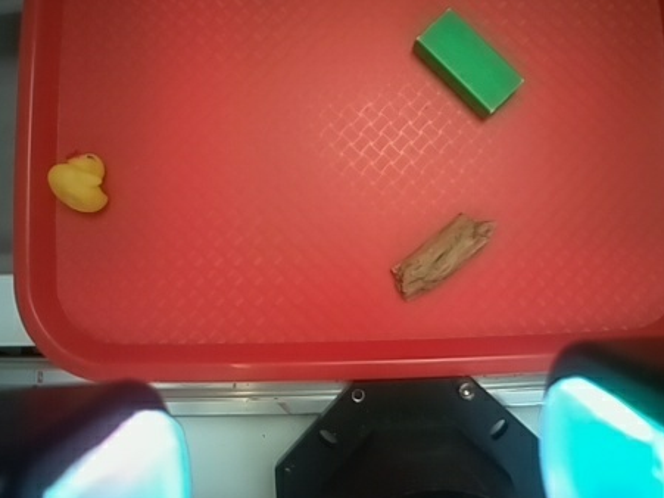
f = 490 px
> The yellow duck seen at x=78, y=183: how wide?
Looks like 2.8 cm.
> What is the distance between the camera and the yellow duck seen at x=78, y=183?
I'd estimate 25.7 cm.
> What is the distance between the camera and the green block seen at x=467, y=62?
Close to 26.2 cm.
